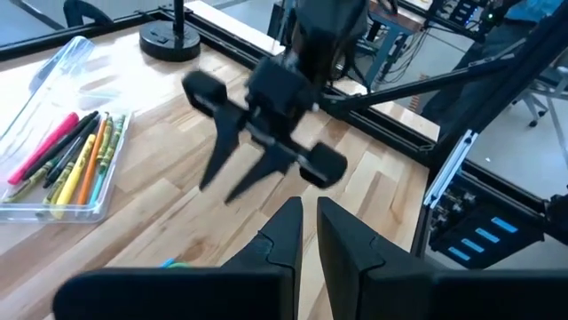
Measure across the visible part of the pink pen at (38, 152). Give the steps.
Physical size: about 12.6 cm
Opposite edges: (9, 182), (76, 115)
Size in pixels = sqrt((76 - 9)^2 + (182 - 115)^2) = 95 px
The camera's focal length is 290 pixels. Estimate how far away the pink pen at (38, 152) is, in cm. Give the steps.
Distance from the camera = focal length * physical size / size in pixels = 290 * 12.6 / 95 = 38.5 cm
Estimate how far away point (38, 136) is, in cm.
40.1
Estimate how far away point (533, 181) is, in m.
2.48
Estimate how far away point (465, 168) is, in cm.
59.4
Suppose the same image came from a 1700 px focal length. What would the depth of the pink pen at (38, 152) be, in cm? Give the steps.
Distance from the camera = focal length * physical size / size in pixels = 1700 * 12.6 / 95 = 225.5 cm
